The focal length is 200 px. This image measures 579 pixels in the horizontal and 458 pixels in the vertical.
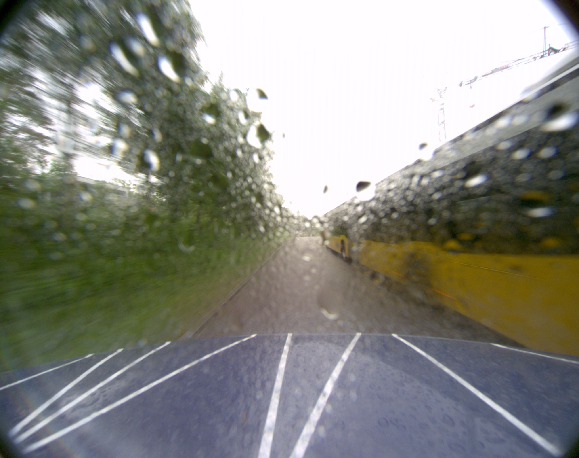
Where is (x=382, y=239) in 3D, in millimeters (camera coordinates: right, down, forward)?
(2627, 235, 5806)

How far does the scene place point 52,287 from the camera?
13.6ft

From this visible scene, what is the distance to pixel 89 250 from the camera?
20.2 ft

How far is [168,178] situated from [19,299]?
3.19m

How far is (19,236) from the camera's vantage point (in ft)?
16.2

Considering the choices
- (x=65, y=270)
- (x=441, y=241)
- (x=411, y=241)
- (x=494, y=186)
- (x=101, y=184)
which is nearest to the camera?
(x=411, y=241)

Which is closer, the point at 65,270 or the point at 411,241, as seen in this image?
the point at 411,241

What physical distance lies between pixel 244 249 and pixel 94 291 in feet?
31.8

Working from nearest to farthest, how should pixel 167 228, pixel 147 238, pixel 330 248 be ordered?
pixel 147 238
pixel 167 228
pixel 330 248

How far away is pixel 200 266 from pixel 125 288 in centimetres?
280

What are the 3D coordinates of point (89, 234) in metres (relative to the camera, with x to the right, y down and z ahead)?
(-7.07, 0.09, 7.16)

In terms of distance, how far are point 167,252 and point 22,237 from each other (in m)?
3.22

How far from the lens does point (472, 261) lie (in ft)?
8.28

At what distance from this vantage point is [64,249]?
5510mm

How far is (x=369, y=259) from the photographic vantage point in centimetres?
618

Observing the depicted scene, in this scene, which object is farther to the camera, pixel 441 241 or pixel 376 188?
pixel 441 241

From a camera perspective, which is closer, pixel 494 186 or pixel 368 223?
pixel 494 186

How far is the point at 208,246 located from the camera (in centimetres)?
1135

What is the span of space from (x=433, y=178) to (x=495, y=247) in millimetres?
1275

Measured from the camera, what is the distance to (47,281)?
426cm

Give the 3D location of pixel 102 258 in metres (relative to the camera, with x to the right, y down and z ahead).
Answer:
(-4.89, 0.70, 5.30)

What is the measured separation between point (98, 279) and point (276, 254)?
1030 cm

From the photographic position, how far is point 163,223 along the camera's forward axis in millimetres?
9596
